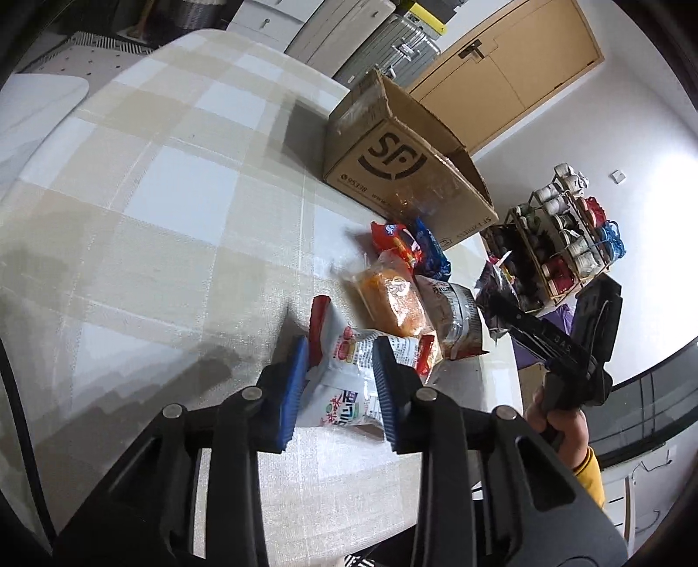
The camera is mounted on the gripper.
what's the gap in depth from the spot at pixel x=335, y=360 to the spot at pixel x=501, y=97
[centimetres] Number only. Answer: 180.2
what's the gap in depth from the spot at pixel x=516, y=399 to the spot at pixel x=524, y=111
[centimetres] Number only. Answer: 161.5
what's the gap in depth from the spot at pixel x=501, y=430 to the spot at pixel x=314, y=114
[centimetres] Number only. Answer: 29.0
Determine whether the spot at pixel x=505, y=82 is located at a distance greater than 90 centimeters from the camera. Answer: Yes
Please determine how far apart the spot at pixel x=524, y=111 and the spot at pixel x=501, y=97 are. [centimetres] Number only. Answer: 34.8
If you stretched a string from the spot at pixel x=314, y=114 straight to the spot at pixel x=505, y=82, how long would it be (centimetres)? Number only. Answer: 278.2
